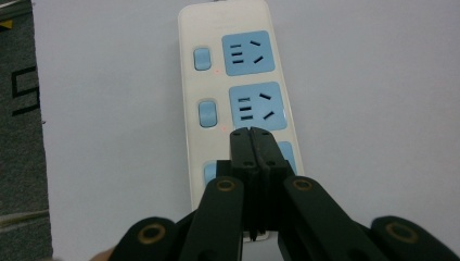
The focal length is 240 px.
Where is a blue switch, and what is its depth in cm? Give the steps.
Location: (206, 107)
Endpoints: (207, 101), (207, 127)
Size in pixels = 127 - 101 = 26 px
Actual size ~ 1.8 cm
Depth = focal length * actual size / size in pixels = 240 * 1.8 / 26 = 16.6 cm
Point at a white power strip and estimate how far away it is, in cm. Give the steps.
Location: (233, 85)
Endpoints: (184, 107), (287, 96)
Size in pixels = sqrt((287 - 184)**2 + (107 - 96)**2) = 104 px
Actual size ~ 6.9 cm
Depth = focal length * actual size / size in pixels = 240 * 6.9 / 104 = 15.9 cm
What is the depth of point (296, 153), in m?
0.147
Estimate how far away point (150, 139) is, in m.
0.183
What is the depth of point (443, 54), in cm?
19.4
